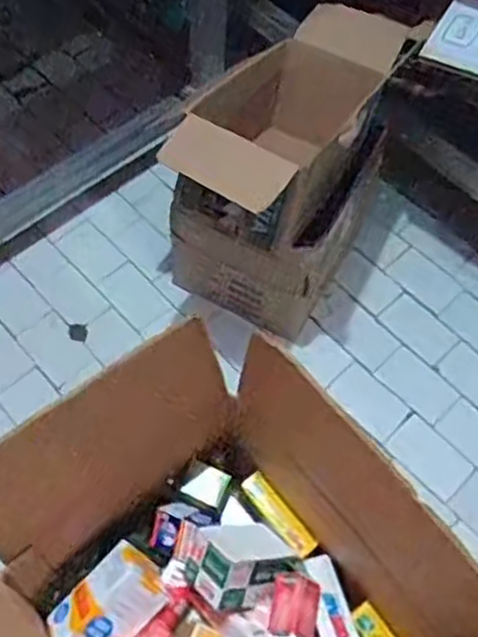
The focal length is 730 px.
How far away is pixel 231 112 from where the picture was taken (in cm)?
141.3

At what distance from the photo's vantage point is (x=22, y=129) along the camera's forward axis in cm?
169.2

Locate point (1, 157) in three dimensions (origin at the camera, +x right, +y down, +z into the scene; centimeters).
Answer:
(-56.8, -38.4, 169.6)

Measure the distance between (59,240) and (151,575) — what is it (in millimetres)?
1016

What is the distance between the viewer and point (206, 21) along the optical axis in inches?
62.04

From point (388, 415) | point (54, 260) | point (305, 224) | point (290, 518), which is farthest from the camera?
point (54, 260)

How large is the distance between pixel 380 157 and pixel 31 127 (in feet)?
2.69

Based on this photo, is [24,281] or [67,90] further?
[67,90]

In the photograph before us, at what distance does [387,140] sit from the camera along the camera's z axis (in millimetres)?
1481

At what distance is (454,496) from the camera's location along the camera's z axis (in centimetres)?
135.1

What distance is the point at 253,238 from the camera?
119.7 cm

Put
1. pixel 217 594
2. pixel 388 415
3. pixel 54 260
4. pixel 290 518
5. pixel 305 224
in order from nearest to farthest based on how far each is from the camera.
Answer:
1. pixel 217 594
2. pixel 290 518
3. pixel 305 224
4. pixel 388 415
5. pixel 54 260

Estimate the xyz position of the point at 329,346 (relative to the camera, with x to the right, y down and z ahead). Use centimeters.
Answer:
(17.9, 5.3, 146.9)

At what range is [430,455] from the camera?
54.37 inches

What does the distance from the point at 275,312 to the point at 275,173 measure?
0.46m

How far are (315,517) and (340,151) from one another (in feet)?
1.72

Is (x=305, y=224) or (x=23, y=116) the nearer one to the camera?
(x=305, y=224)

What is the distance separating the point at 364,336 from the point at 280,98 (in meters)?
0.50

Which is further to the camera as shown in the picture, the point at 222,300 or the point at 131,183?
the point at 131,183

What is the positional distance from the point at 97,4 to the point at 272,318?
0.80 meters

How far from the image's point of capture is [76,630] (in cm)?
70.0

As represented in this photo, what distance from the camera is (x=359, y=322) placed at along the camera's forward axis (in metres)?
1.50

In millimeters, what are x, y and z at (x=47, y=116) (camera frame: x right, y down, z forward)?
(-458, -485, 1697)
